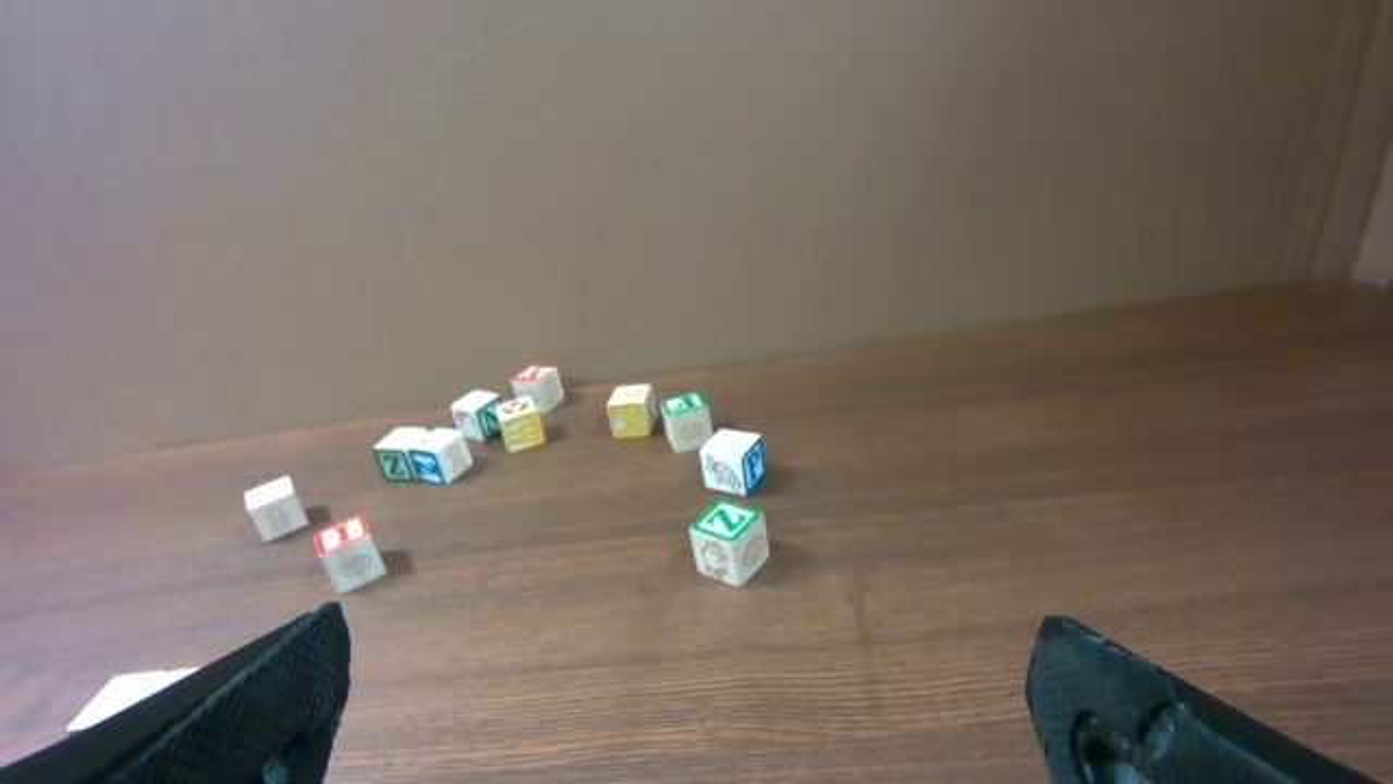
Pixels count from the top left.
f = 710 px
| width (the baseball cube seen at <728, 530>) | 4 centimetres. |
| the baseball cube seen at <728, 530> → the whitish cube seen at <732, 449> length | 8 centimetres. |
